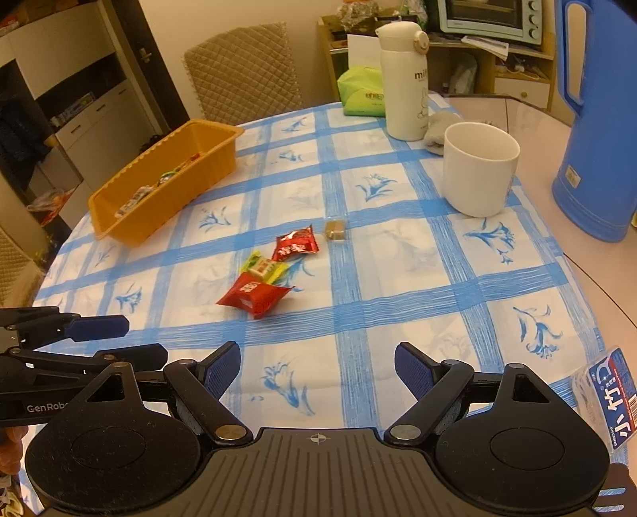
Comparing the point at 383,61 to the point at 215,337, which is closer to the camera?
the point at 215,337

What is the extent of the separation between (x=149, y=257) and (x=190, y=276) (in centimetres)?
10.0

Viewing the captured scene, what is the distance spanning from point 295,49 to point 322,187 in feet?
3.603

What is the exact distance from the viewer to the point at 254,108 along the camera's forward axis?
3.495ft

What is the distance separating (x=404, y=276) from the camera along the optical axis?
273 mm

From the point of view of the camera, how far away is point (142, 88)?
88.14 inches

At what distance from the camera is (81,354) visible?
0.298 meters

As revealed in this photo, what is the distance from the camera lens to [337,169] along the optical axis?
0.397 metres

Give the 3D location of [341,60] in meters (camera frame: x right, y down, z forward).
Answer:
(0.077, -0.706, 0.793)

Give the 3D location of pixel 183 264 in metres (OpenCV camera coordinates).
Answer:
(-0.169, -0.014, 0.348)

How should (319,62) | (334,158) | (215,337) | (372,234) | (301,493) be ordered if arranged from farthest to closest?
(319,62)
(334,158)
(372,234)
(215,337)
(301,493)

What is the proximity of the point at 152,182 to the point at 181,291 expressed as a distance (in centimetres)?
31.9

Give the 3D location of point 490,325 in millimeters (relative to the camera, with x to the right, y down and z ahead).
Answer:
(148, 44, 224)

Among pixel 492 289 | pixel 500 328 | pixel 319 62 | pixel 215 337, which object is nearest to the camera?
pixel 500 328

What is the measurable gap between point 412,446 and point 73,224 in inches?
98.09

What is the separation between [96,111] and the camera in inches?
68.56

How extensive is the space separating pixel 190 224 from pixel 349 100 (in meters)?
0.348

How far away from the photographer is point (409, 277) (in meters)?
0.271

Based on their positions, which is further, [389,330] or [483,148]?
[483,148]

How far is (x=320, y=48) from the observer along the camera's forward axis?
3.366 feet

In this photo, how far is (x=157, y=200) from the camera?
37.2cm

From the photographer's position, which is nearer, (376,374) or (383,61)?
(376,374)

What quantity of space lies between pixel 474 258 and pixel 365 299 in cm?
11.8
